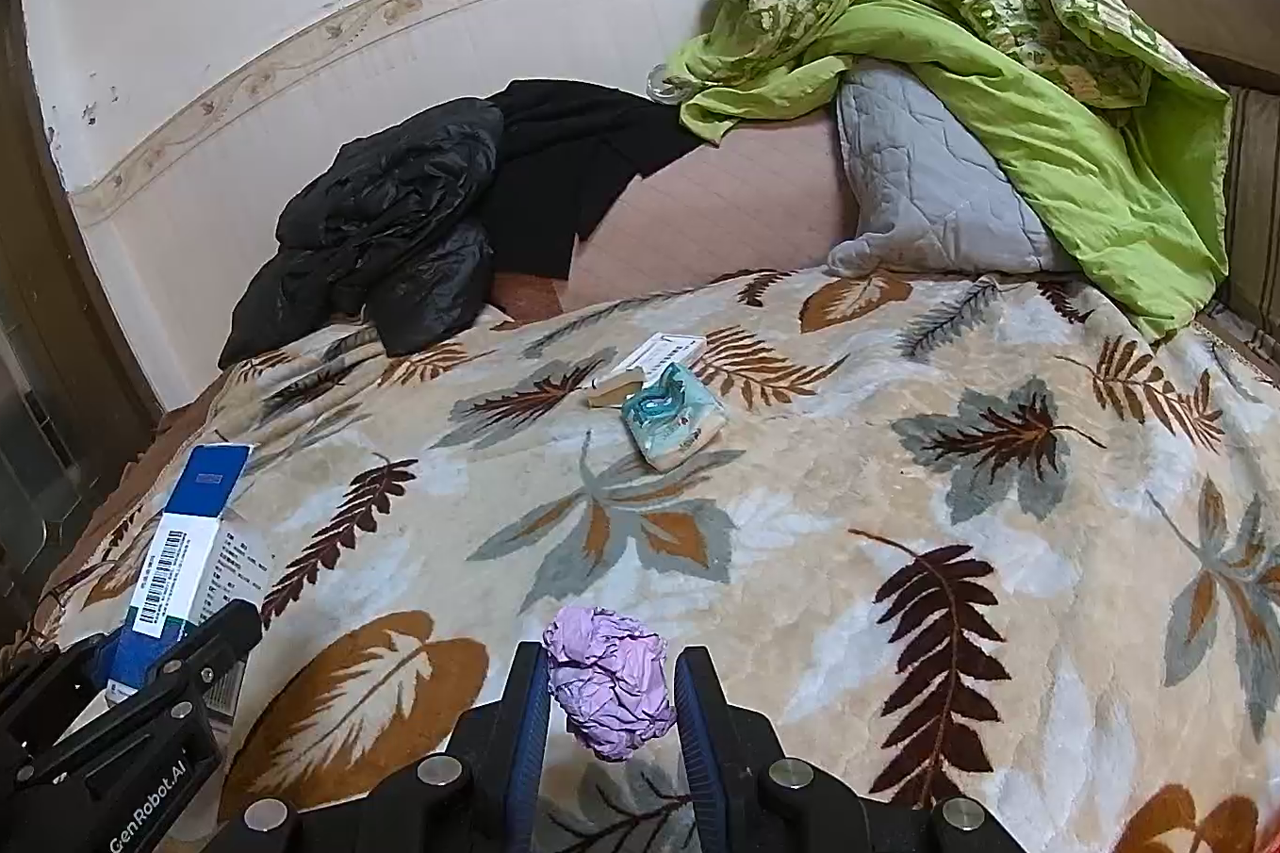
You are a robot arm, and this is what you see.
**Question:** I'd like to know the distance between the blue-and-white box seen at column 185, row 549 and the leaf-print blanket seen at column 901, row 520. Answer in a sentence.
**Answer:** The segment joining the blue-and-white box and the leaf-print blanket has a length of 33 centimeters.

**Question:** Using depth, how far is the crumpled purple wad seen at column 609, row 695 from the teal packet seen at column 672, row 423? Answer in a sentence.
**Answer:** The actual distance between the crumpled purple wad and the teal packet is close to 26 centimeters.

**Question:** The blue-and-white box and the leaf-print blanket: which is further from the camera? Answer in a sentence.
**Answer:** In terms of distance to the camera, between the blue-and-white box and the leaf-print blanket the larger belongs to the leaf-print blanket.

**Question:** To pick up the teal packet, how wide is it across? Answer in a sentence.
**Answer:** The teal packet is roughly 6 centimeters across.

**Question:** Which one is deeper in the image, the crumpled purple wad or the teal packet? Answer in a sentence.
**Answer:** Depth comparison of the teal packet and the crumpled purple wad: the farther is the teal packet.

